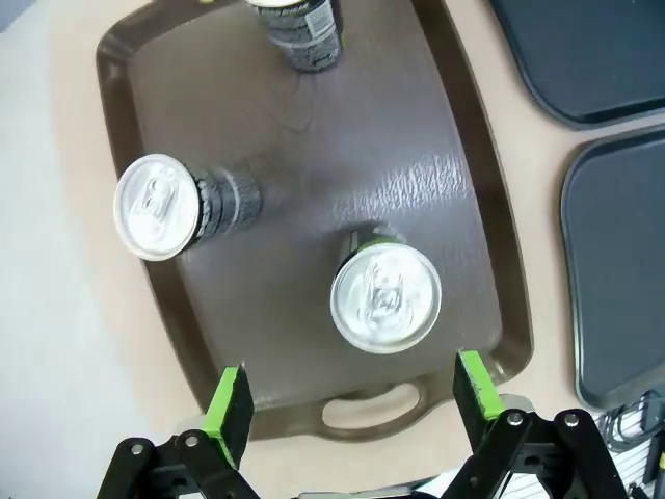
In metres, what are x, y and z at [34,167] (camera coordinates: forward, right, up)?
(0.289, -0.317, 0.105)

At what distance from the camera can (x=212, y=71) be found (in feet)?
0.86

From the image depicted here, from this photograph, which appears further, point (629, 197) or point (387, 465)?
point (387, 465)

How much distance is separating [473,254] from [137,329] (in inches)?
12.09

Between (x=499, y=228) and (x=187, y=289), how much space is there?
260 millimetres

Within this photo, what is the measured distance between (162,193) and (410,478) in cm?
34.5

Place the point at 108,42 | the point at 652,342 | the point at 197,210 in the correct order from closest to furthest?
1. the point at 197,210
2. the point at 108,42
3. the point at 652,342

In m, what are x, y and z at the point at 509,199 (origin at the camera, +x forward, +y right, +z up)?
(0.250, 0.123, 0.050)

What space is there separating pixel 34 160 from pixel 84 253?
12.2cm

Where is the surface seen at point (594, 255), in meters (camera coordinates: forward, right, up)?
(0.279, 0.225, 0.012)

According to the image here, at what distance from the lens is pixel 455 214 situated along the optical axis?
0.28 m

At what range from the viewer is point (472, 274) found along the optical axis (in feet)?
0.95

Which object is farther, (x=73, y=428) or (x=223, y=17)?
(x=73, y=428)

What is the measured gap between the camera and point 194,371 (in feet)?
0.99

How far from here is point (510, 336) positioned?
0.962 ft

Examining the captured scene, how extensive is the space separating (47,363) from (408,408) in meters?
0.41

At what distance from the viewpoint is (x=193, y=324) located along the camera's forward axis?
306mm

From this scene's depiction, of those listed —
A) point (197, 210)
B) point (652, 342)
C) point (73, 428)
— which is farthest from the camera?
point (73, 428)

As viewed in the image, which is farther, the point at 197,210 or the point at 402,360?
the point at 402,360

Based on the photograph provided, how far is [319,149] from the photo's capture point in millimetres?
273

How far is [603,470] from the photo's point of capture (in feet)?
0.21

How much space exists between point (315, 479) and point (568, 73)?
45.3 cm

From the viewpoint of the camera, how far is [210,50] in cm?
25.9
